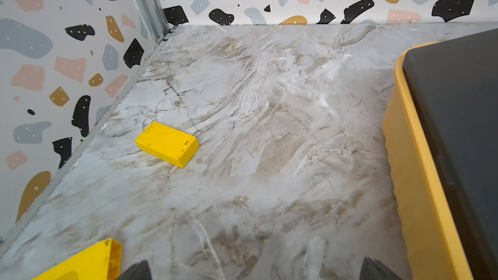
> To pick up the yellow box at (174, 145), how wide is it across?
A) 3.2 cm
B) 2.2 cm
A
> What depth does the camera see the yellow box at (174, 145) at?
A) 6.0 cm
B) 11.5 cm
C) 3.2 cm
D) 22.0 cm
D
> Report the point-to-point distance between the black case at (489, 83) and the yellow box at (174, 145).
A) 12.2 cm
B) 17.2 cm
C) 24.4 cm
C
